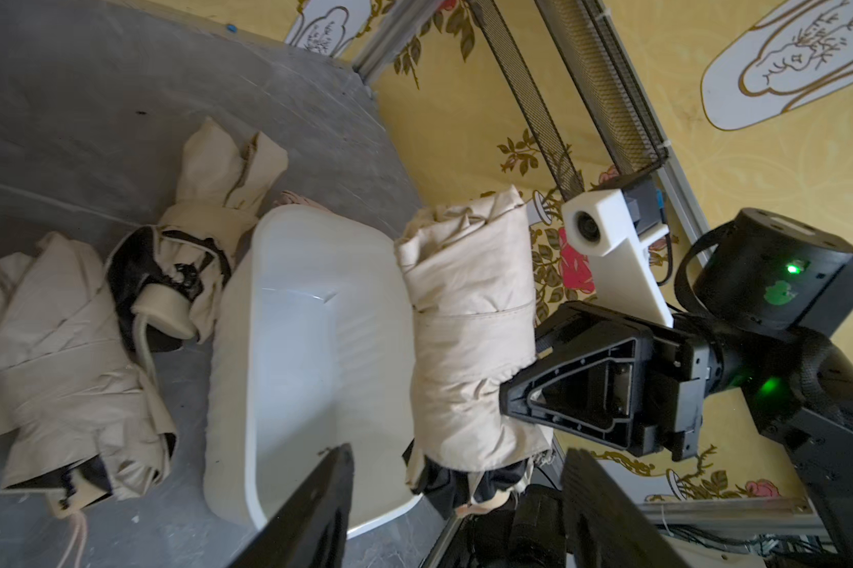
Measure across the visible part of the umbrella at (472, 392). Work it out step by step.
Real size ≈ 15.1 cm
Opposite edges: (451, 206), (486, 510)
Apparent size = sqrt((486 - 451)^2 + (510 - 206)^2) = 306 px
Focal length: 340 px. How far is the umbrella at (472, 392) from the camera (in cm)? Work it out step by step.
Distance from the camera = focal length * real size / apparent size = 340 * 15.1 / 306 = 16.8 cm
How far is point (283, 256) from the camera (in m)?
0.359
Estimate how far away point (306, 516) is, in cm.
7.2
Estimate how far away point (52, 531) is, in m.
0.226
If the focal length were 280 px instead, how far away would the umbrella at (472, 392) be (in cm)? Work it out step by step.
Distance from the camera = focal length * real size / apparent size = 280 * 15.1 / 306 = 13.8 cm
